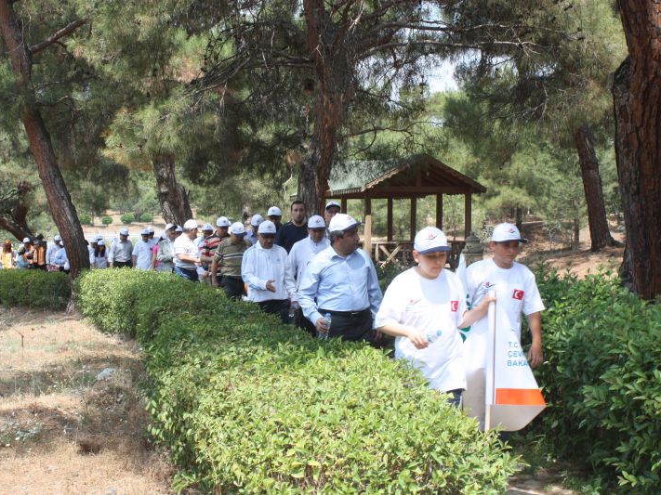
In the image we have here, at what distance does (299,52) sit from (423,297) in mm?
8339

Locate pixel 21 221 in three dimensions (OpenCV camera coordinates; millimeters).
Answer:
(-12319, -1039, 30240)

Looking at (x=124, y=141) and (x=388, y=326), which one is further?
(x=124, y=141)

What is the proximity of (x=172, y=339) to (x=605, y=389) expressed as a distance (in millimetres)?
3032

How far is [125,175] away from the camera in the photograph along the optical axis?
24.4 metres

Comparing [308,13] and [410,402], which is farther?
[308,13]

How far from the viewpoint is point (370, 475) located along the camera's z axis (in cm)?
295

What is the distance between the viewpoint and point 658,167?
6.35 meters

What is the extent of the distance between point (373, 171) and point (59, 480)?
10.3 m

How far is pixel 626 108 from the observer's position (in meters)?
6.42

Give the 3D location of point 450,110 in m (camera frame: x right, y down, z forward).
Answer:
(2.40, -2.73, 15.29)

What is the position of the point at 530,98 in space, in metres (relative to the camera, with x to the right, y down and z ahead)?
(3.07, -2.29, 11.79)

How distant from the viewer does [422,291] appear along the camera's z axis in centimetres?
448

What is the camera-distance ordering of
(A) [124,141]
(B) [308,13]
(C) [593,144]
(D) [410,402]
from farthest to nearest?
(C) [593,144] → (A) [124,141] → (B) [308,13] → (D) [410,402]

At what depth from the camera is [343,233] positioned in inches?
216

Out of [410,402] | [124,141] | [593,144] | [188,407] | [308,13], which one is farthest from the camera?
[593,144]

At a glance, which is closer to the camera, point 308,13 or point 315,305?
point 315,305

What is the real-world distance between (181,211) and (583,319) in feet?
50.4

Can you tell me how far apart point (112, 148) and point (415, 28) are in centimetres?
603

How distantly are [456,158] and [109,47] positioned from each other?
55.3ft

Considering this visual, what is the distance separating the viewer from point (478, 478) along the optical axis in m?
3.07

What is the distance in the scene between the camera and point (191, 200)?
45734mm

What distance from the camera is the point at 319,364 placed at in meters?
4.03
